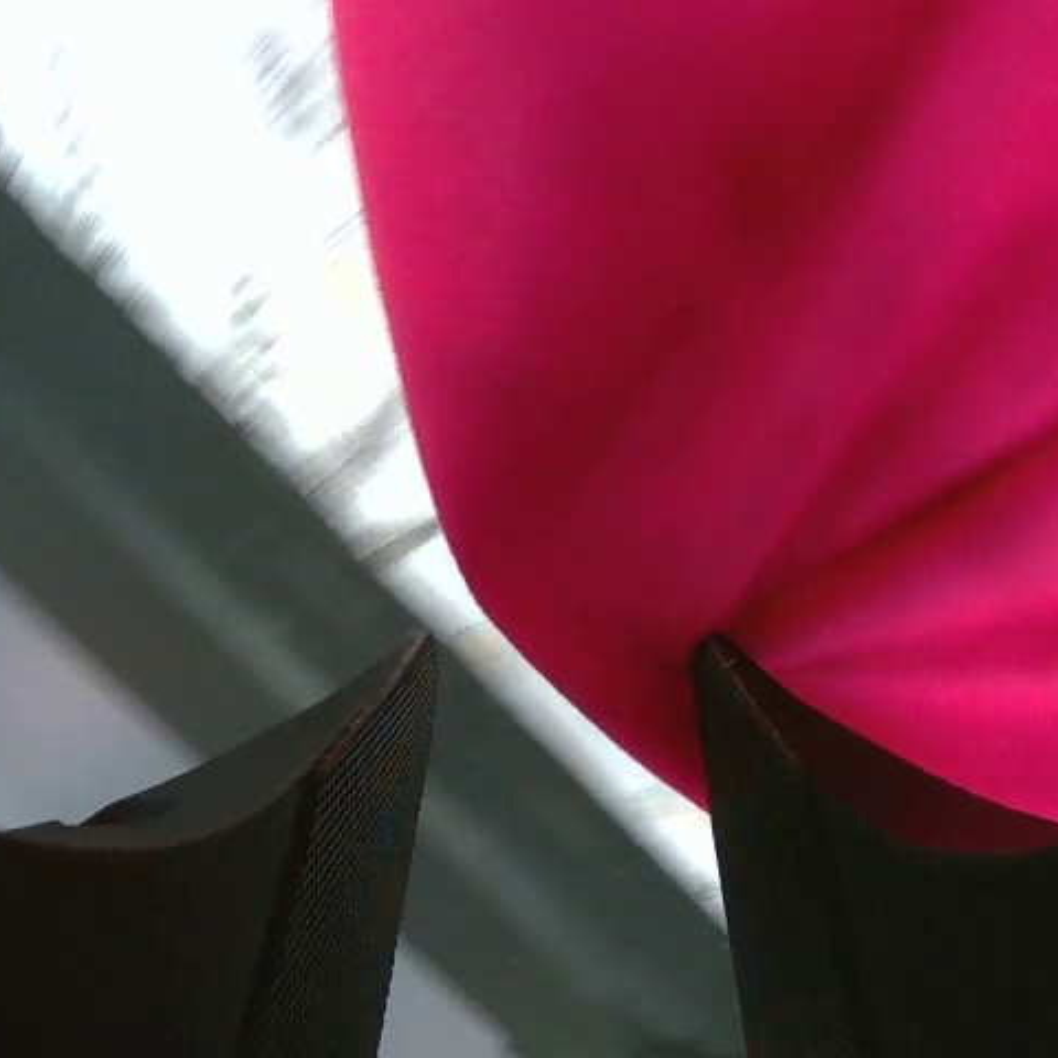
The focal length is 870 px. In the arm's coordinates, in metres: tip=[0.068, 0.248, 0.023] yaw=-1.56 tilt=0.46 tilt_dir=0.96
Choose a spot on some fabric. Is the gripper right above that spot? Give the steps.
Fabric: pixel (838, 331)
Going straight down, the gripper lands at: (576, 630)
Gap right in the picture: about 0.036 m
Gap up in the picture: about 0.061 m
Picture right, in the arm's axes = (cos(yaw), sin(yaw)) = (cos(-1.56), sin(-1.56)) = (0.011, -1.000)
Picture up, in the arm's axes = (-sin(yaw), cos(yaw)) = (1.000, 0.011)
Move = gap right * picture right + gap up * picture up = 0.036 * (0.011, -1.000) + 0.061 * (1.000, 0.011) = (0.061, -0.035) m
Target = tip + move = (0.068, 0.248) + (0.061, -0.035) = (0.129, 0.213) m
Distance to move = sqrt(0.061^2 + (-0.035)^2) = 0.070 m
Lined up (within 0.02 m)? 0.070 >= 0.02, so no
